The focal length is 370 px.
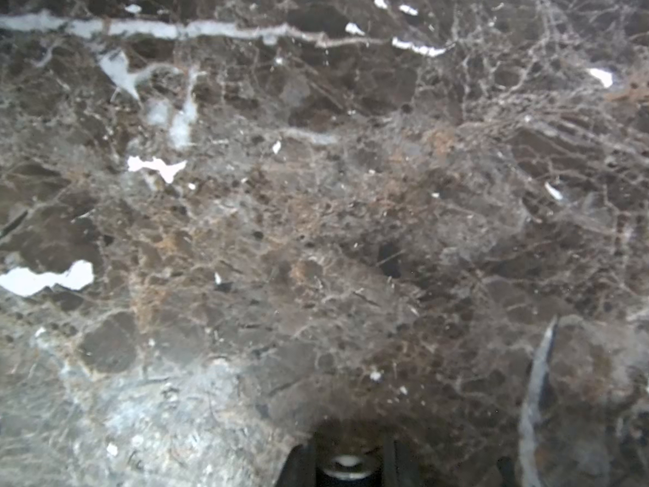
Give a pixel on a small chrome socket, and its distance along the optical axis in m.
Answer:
(347, 481), 0.083 m

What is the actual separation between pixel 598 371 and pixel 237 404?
99mm

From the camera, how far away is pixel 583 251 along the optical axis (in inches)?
4.05

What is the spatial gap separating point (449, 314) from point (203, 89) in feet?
0.330

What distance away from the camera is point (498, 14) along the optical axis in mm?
119

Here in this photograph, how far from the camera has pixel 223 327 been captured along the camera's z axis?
10.7 centimetres

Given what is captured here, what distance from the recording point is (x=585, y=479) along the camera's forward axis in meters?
0.092

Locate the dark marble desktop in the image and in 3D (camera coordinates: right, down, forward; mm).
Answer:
(336, 195), at (4, -13, 112)

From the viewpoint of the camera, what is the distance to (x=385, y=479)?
0.256ft

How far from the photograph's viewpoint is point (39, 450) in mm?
105

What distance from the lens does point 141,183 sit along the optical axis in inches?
4.63

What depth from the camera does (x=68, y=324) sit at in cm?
11.1

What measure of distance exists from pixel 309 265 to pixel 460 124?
6.2 centimetres

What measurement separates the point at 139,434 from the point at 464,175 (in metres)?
0.115

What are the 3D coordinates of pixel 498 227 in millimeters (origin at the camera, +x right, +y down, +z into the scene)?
(51, -4, 106)

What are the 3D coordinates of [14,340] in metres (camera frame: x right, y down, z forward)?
(-0.089, 0.026, 0.112)
